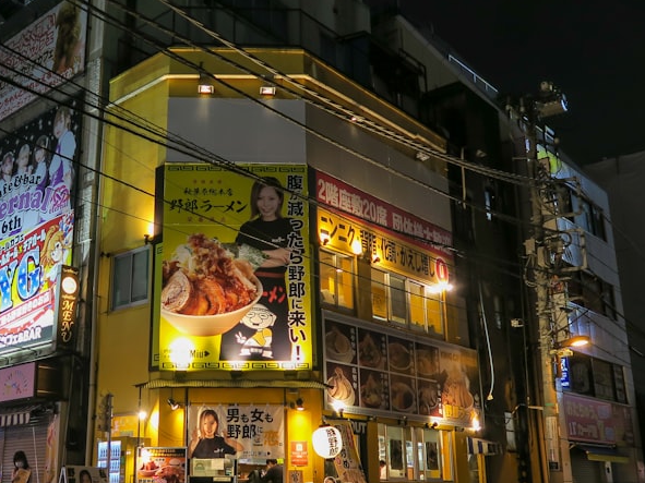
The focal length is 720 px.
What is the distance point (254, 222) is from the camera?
16796 mm

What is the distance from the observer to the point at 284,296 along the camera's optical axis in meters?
16.4

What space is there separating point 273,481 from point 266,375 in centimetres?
231

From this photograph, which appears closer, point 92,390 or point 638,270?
point 92,390

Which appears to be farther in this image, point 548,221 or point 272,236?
point 548,221

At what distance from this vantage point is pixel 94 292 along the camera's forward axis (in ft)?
56.8

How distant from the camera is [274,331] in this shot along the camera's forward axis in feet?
52.7

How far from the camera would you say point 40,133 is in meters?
19.7

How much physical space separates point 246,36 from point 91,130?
5.54 metres

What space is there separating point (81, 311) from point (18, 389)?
239 centimetres

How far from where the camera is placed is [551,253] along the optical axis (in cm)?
2239

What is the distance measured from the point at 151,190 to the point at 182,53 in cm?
380

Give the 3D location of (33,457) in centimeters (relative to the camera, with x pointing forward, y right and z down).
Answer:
(1720, -720, 540)

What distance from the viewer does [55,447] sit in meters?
16.4

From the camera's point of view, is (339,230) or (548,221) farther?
(548,221)

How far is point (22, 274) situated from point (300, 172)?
318 inches

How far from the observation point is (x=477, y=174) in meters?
25.5

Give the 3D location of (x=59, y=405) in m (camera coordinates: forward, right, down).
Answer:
(16.70, -6.32, 3.94)

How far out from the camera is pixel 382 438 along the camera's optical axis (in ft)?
60.4

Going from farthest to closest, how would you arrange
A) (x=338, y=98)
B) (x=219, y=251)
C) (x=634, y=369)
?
(x=634, y=369) → (x=338, y=98) → (x=219, y=251)

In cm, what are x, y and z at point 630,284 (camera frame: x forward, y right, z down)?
(3614, 1441, 205)

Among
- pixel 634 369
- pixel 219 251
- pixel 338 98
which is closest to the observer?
pixel 219 251

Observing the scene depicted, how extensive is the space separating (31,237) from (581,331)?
20207mm
